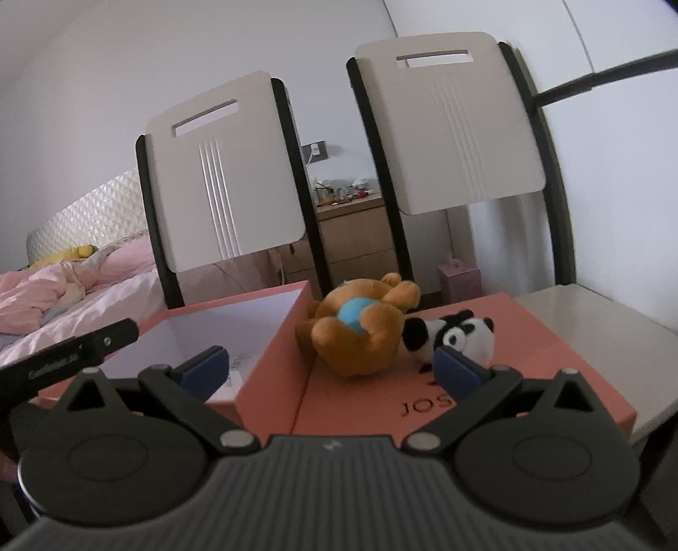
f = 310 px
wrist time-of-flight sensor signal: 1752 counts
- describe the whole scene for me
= this is a bedroom seen from behind a black gripper, with a brown plush toy and a panda plush sitting on a salmon pink lid next to an open box with a white inside. two chairs with pale backs and dark frames stand behind them. further back there's a bed with pink bedding and a wooden set of drawers with clutter on top.
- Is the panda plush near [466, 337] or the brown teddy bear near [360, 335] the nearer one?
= panda plush
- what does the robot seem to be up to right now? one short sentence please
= it looks like it's about to move the soft toys, maybe into the open box.
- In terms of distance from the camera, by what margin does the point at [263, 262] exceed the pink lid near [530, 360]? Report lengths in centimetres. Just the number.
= 88.0
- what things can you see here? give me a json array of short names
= ["brown plush toy", "panda plush", "open pink box", "pink lid", "two chairs", "bed", "drawers", "black gripper"]
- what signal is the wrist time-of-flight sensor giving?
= it's reading 1752 counts.
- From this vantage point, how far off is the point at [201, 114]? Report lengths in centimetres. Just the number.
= 53.0
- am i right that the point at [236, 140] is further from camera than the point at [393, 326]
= Yes
